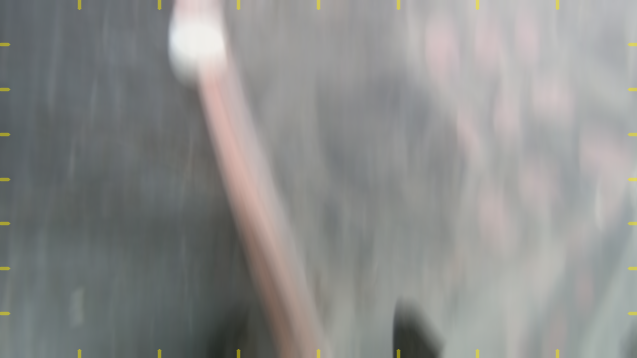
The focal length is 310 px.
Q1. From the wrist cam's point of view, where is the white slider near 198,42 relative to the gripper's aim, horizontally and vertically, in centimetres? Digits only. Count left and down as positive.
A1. (3.9, -7.4)

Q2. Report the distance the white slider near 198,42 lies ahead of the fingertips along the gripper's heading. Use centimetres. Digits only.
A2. 3.4

